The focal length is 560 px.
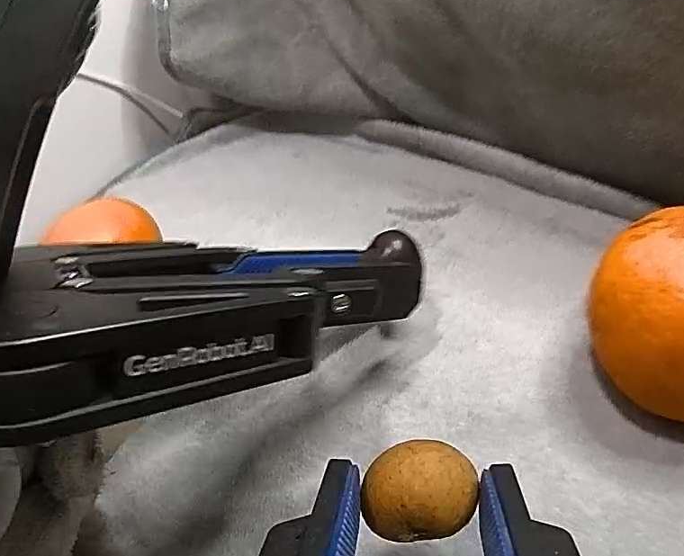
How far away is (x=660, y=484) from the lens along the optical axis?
0.135m

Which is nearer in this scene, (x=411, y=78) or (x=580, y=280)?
(x=580, y=280)

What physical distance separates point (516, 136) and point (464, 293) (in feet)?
0.341

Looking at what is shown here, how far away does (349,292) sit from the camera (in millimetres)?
159

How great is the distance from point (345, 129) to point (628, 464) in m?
0.270

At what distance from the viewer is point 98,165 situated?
40.1 centimetres

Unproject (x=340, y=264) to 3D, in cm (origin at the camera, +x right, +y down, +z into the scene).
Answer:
(0.0, -0.4, 16.7)

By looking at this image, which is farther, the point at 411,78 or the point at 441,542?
the point at 411,78

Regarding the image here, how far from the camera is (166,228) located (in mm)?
324

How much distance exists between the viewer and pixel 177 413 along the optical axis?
211 millimetres

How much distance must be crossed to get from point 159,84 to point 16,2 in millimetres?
358

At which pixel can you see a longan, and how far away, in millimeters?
(419, 502), 109 millimeters

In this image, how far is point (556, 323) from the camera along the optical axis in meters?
0.193

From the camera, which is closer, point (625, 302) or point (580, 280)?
point (625, 302)

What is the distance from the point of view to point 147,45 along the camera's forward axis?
1.291ft

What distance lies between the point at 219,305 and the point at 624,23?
179mm

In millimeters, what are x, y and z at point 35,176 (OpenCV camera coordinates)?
(-230, -80, 365)

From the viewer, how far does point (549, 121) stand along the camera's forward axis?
244mm
